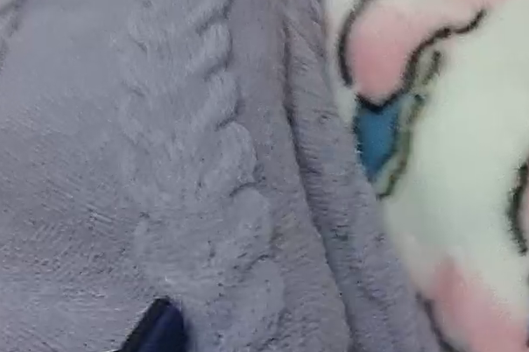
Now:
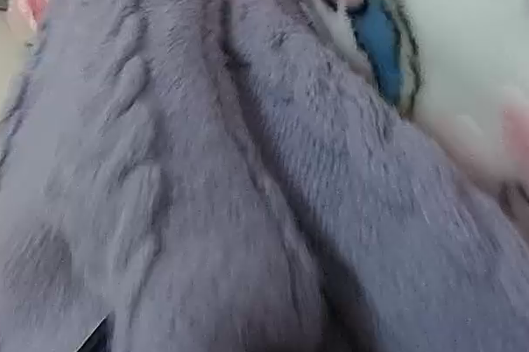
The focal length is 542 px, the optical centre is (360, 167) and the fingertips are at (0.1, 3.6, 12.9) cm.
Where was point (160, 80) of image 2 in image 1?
[250, 106]
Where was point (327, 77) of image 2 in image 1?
[352, 175]
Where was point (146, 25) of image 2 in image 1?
[233, 39]
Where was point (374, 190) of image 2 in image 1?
[357, 276]
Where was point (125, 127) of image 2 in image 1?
[227, 143]
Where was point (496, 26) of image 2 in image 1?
[470, 202]
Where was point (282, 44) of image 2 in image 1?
[324, 121]
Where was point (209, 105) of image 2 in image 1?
[284, 154]
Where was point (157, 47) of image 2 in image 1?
[244, 68]
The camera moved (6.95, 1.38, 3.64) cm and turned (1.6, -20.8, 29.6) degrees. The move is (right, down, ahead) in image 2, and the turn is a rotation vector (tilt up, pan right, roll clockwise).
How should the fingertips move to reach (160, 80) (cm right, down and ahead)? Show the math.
Match in image 1: (250, 106)
Lens distortion: large, but it mostly cancels out here
Without the rotation = (250, 106) rotated by (-1.6, 20.8, -29.6) degrees = (429, 133)
Disparity in x = 429 − 160 = 269 px
Pixels from centre = 429 − 360 = 69 px
Depth = (focal length × move right − pixels from centre × move ahead) / disparity = (542 × 6.95 − 69 × 3.64) / 269 = (3766.9 − 251.16) / 269 = 3515.74 / 269 = 13.1 cm
Right of the camera ≈ -5.1 cm
Down from the camera ≈ -2.2 cm
From the fingertips = (right, down, depth) − fingertips = (-5.1, -2.2, 13.1) − (0.1, 3.6, 12.9) = (-5.2, -5.8, 0.2) cm
Would the fingertips close on that exact spot? no
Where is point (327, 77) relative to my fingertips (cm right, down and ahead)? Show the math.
Match in image 1: (352, 175)
Lens distortion: small
Without the rotation = (352, 175) rotated by (-1.6, 20.8, -29.6) degrees = (557, 141)
Disparity in x = 557 − 327 = 230 px
Pixels from centre = 557 − 360 = 197 px
Depth = (focal length × move right − pixels from centre × move ahead) / disparity = (542 × 6.95 − 197 × 3.64) / 230 = (3766.9 − 717.08) / 230 = 3049.82 / 230 = 13.3 cm
Right of the camera = (x − centre x) × depth / focal length = (327 − 360) × 13.3 / 542 = -0.8 cm
Down from the camera = (y − centre y) × depth / focal length = (77 − 167) × 13.3 / 542 = -2.2 cm
From the fingertips = (right, down, depth) − fingertips = (-0.8, -2.2, 13.3) − (0.1, 3.6, 12.9) = (-0.9, -5.8, 0.4) cm
Would the fingertips close on that exact spot? no
